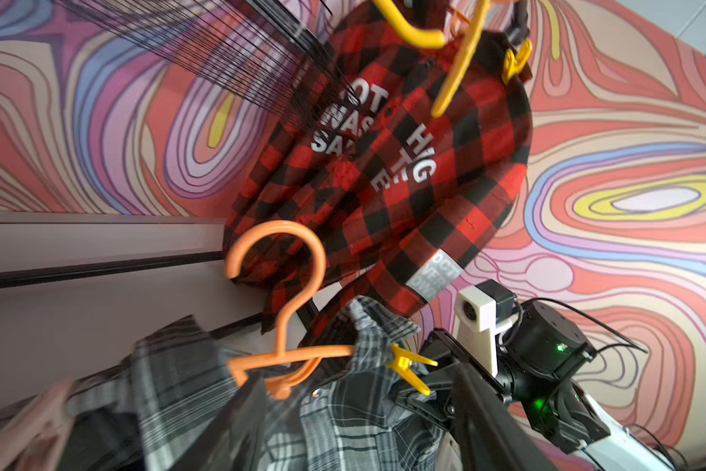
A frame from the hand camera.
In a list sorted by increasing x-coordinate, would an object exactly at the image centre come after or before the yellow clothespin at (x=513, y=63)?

before

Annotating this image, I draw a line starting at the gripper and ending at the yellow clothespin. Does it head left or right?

right

